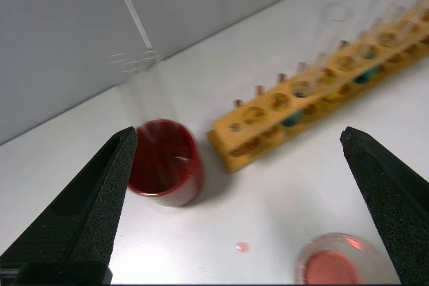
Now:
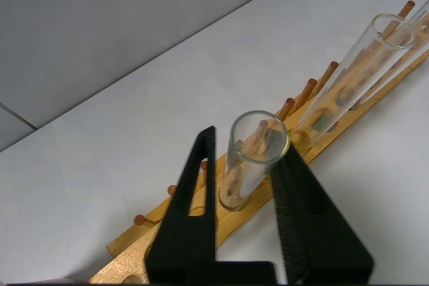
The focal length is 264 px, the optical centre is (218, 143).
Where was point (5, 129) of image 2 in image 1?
[144, 57]
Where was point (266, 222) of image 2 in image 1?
[317, 134]
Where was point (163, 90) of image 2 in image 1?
[248, 42]
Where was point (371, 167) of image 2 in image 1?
[407, 106]
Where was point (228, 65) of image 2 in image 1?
[299, 27]
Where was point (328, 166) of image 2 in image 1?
[371, 103]
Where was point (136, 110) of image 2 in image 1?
[228, 54]
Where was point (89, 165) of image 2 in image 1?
[194, 87]
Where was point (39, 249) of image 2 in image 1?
hidden
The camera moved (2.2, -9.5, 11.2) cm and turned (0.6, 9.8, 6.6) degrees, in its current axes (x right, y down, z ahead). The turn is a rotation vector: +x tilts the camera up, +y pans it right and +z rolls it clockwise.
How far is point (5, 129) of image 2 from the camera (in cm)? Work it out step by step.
Match in image 1: (144, 57)
Lens distortion: small
Without the rotation = (144, 57) rotated by (-0.6, -9.8, -6.6) degrees = (83, 67)
Shift in x = 83 - 5 = 78 px
Pixels from centre = 83 - 218 = -135 px
Depth = (focal length × move right - pixels from centre × move ahead) / shift = (264 × 2.2 - (-135) × 11.2) / 78 = (580.8 - (-1512)) / 78 = 2092.8 / 78 = 26.8 cm
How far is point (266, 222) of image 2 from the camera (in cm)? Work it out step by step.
Match in image 1: (317, 134)
Lens distortion: small
Without the rotation = (317, 134) rotated by (-0.6, -9.8, -6.6) degrees = (267, 129)
Shift in y = 129 - 222 = -93 px
Pixels from centre = 129 - 143 = -14 px
Depth = (focal length × move down - pixels from centre × move ahead) / shift = (264 × (-9.5) - (-14) × 11.2) / (-93) = (-2508 - (-156.8)) / (-93) = -2351.2 / (-93) = 25.3 cm
